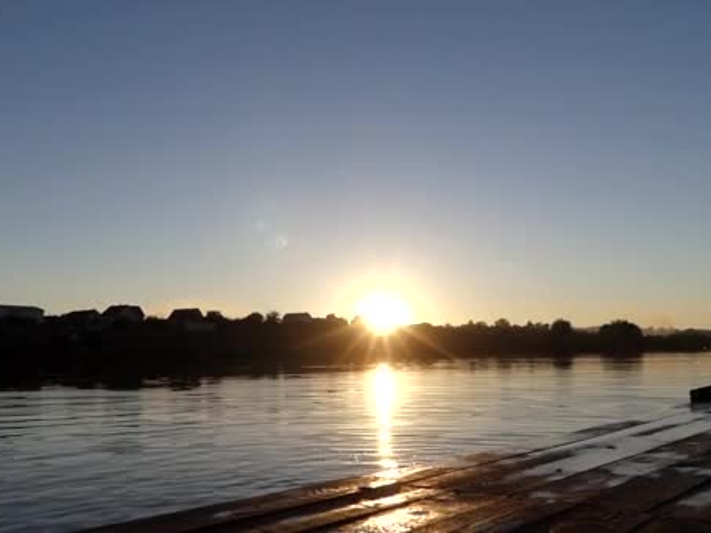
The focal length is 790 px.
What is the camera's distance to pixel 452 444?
28.4 m

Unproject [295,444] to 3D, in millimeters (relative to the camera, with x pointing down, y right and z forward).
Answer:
(6526, -2197, 28733)

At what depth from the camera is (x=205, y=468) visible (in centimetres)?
2280

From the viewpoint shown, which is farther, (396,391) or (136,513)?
(396,391)

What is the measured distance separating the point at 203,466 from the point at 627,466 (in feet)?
38.8

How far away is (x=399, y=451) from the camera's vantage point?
26887 millimetres

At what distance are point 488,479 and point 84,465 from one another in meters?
13.1

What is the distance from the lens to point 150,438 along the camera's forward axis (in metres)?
30.5

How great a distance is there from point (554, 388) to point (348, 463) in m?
45.3

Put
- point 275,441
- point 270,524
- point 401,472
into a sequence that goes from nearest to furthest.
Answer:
1. point 270,524
2. point 401,472
3. point 275,441

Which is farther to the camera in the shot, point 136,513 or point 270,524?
point 136,513

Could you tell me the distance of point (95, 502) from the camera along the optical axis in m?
17.5

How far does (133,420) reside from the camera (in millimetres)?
38302

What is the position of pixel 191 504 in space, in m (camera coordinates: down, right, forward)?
(5.20, -3.60, 17.11)

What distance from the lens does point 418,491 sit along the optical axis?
1483cm

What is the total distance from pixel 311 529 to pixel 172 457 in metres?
14.6

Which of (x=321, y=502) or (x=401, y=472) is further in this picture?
(x=401, y=472)

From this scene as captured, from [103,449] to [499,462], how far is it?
14.7m

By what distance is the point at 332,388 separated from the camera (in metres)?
68.0

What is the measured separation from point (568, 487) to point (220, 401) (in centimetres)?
3859

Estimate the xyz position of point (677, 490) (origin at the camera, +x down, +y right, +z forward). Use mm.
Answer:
(4153, 5965, 14860)

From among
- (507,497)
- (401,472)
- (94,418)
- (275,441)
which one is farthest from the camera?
(94,418)

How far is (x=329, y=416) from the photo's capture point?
135 feet
